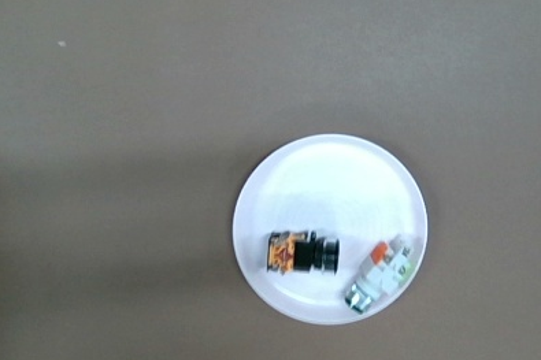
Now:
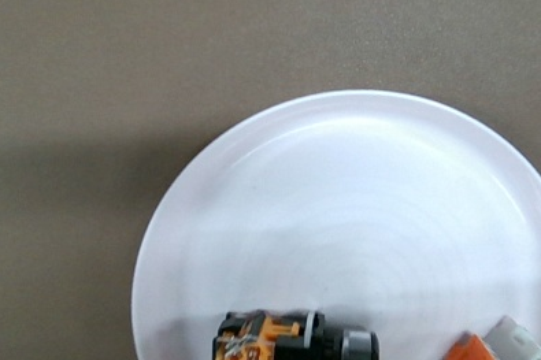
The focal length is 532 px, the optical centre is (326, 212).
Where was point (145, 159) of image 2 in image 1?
[237, 162]
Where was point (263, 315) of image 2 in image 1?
[289, 232]
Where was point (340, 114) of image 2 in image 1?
[322, 143]
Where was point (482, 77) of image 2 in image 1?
[385, 126]
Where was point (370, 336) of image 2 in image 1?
[336, 240]
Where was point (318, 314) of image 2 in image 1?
[313, 231]
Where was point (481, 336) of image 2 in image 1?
[387, 242]
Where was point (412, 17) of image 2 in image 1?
[354, 101]
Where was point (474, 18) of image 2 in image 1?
[380, 101]
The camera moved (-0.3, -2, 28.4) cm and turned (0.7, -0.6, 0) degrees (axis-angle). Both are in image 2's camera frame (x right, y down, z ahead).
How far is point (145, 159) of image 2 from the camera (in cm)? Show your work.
Match in image 1: (237, 162)
Lens distortion: small
With the camera's turn undone = (237, 162) rotated by (-0.7, 0.6, 0) degrees = (243, 169)
Parallax in x = 243 - 145 = 98 px
Pixels from centre = 243 - 326 = -83 px
Depth = (focal length · move right - pixels from centre · move ahead) / parallax = (532 · (-0.3) - (-83) · 28.4) / 98 = (-159.6 - (-2357.2)) / 98 = 2197.6 / 98 = 22.4 cm
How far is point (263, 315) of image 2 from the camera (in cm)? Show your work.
Match in image 1: (289, 232)
Lens distortion: small
With the camera's turn undone = (289, 232) rotated by (-0.7, 0.6, 0) degrees = (295, 238)
Parallax in y = 238 - 315 = -77 px
Pixels from centre = 238 - 212 = 26 px
Depth = (focal length · move down - pixels from centre · move ahead) / parallax = (532 · (-2) - 26 · 28.4) / (-77) = (-1064 - 738.4) / (-77) = -1802.4 / (-77) = 23.4 cm
